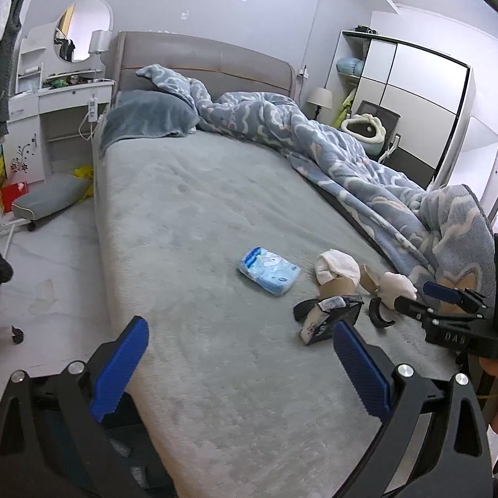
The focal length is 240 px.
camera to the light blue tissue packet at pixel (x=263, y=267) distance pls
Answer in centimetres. Approximately 31.5 centimetres.
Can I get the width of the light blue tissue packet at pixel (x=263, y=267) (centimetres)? Approximately 7.7 centimetres.
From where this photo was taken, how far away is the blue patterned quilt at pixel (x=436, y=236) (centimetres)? Approximately 36.6 centimetres.
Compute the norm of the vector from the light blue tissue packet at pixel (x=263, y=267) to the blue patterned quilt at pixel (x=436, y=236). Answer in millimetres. Approximately 387 millimetres.
